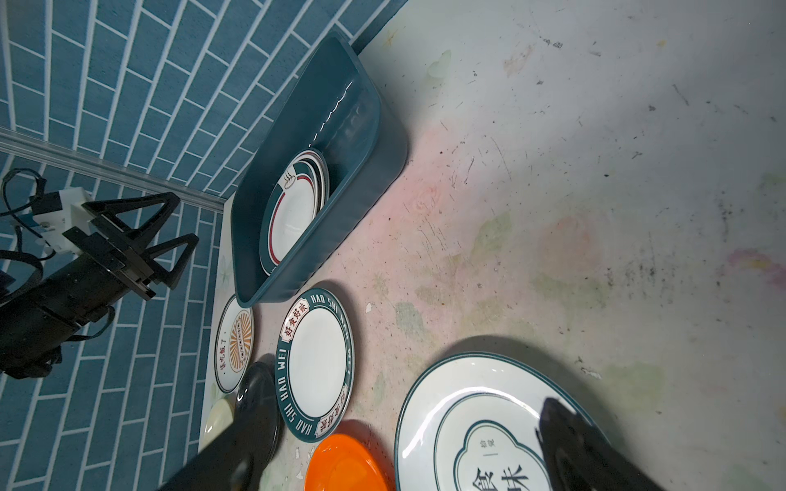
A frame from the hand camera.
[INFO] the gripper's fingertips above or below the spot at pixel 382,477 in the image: above
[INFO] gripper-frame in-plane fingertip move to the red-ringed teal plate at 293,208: left by 0.177 m; down by 0.056 m
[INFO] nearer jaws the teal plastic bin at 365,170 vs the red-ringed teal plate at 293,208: the teal plastic bin
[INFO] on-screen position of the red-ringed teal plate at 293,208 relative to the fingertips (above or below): above
